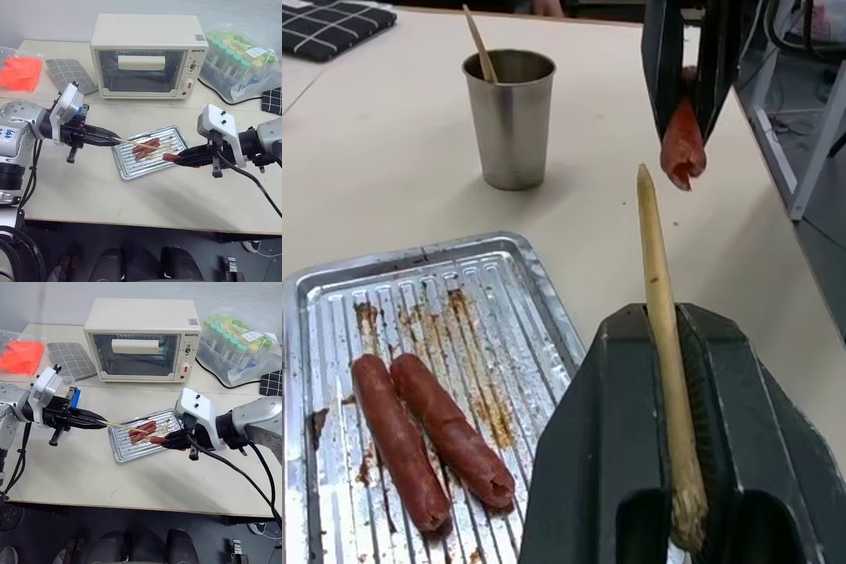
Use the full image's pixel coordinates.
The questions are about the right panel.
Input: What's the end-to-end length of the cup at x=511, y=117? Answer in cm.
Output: 9.8
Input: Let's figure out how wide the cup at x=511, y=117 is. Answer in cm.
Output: 5.0
